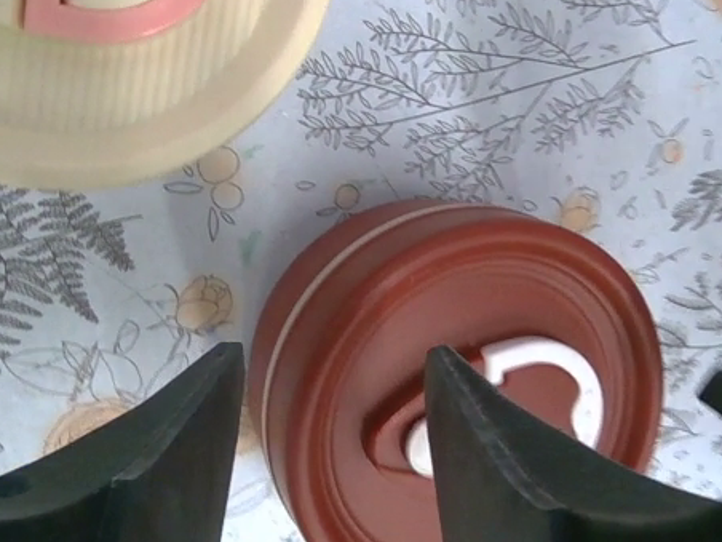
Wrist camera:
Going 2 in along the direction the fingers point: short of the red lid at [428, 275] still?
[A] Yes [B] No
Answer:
[B]
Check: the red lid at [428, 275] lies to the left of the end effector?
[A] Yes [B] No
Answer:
[B]
